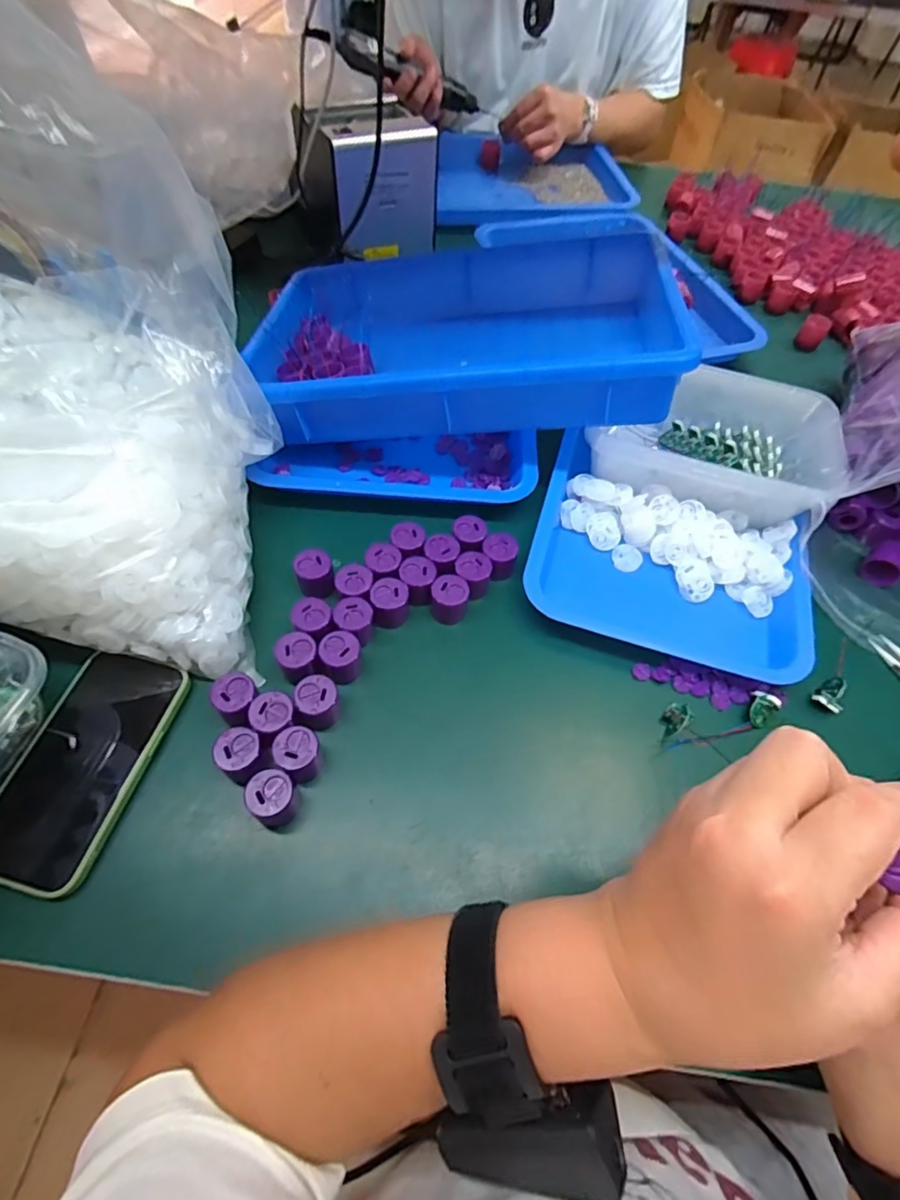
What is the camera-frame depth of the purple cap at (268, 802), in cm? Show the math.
Edges: (270, 768), (270, 829)
Actual size parallel to the image plane ~ 3.8 cm
Size in pixels = 829 - 768 = 61 px
Focal length ~ 550 px
Distance = focal length * actual size / size in pixels = 550 * 3.8 / 61 = 34.3 cm
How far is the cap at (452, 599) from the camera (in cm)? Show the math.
Edges: (448, 574), (448, 625)
Actual size parallel to the image plane ~ 4.0 cm
Size in pixels = 625 - 574 = 51 px
Distance = focal length * actual size / size in pixels = 550 * 4.0 / 51 = 43.1 cm
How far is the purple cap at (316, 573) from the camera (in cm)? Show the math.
Edges: (314, 548), (314, 597)
Actual size parallel to the image plane ~ 3.8 cm
Size in pixels = 597 - 548 = 49 px
Distance = focal length * actual size / size in pixels = 550 * 3.8 / 49 = 42.7 cm
